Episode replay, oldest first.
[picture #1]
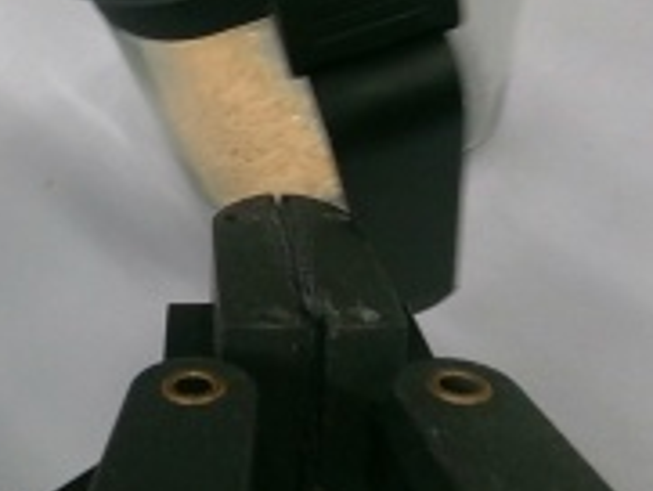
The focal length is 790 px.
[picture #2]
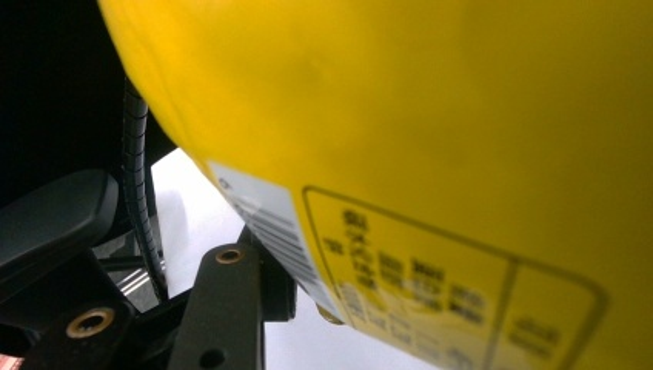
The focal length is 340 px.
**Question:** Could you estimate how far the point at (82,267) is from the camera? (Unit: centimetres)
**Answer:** The camera is 29.0cm from the point at (82,267).

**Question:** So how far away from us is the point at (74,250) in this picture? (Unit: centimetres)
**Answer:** Roughly 24.6cm.

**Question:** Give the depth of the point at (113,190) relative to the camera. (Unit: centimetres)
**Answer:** That's 28.4cm.

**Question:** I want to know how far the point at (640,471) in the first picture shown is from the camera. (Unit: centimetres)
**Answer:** I'd say 14.6cm.

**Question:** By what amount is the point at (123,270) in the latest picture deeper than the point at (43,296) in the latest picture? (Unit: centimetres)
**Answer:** About 102.7cm.

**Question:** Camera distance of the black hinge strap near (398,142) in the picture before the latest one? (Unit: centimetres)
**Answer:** Depth: 9.6cm.

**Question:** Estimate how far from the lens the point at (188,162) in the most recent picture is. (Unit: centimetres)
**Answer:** That's 35.0cm.

